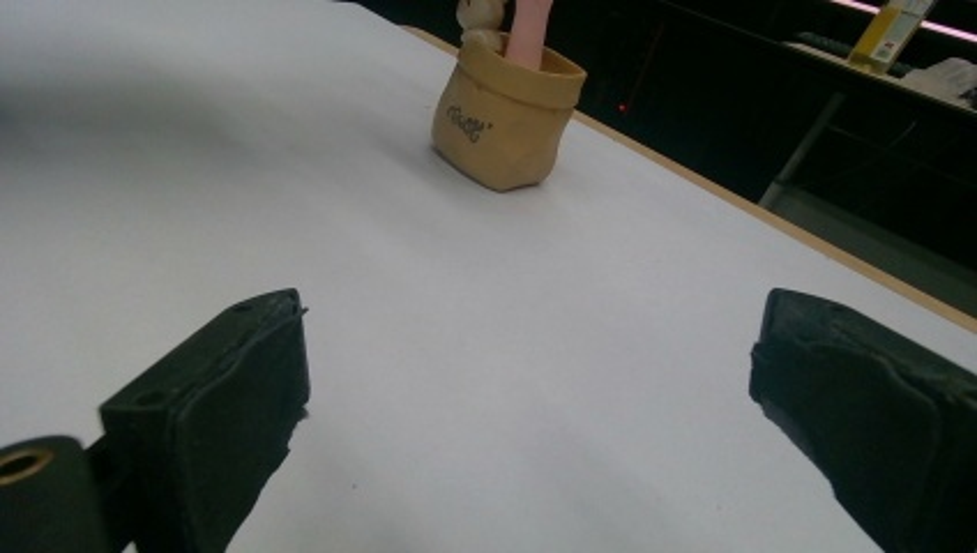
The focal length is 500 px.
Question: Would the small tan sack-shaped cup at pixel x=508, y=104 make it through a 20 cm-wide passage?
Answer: Yes

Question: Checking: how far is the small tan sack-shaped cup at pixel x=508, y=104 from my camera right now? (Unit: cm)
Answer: The camera is 28.6 cm from the small tan sack-shaped cup at pixel x=508, y=104.

